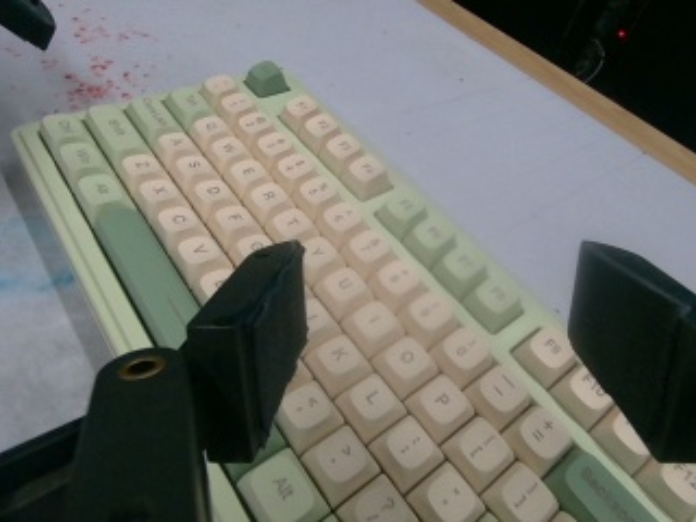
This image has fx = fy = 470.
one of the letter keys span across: 0.017 m
